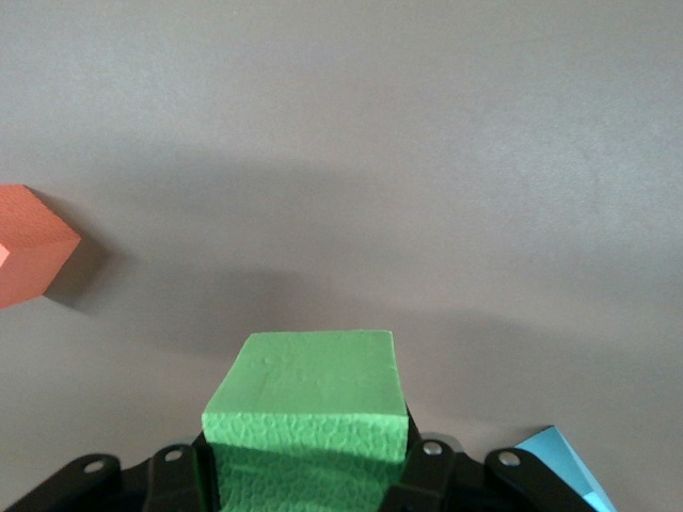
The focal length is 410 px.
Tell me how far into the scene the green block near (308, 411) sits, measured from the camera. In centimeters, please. 11.7 cm.
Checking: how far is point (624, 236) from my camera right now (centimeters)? 25.2 cm.
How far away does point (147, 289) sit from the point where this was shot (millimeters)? 304 mm.
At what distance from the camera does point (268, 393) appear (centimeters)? 12.8 cm.
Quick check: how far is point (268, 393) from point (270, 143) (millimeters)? 185 mm.
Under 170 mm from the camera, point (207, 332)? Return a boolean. False
